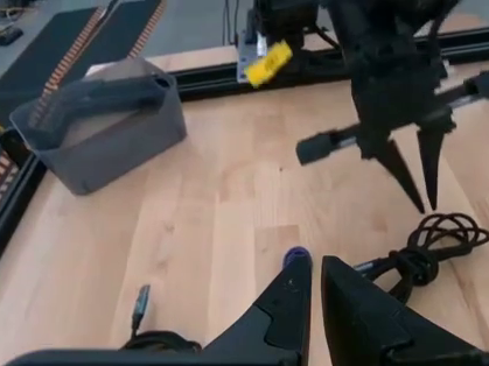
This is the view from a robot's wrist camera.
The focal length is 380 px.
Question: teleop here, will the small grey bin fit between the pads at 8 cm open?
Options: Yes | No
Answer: No

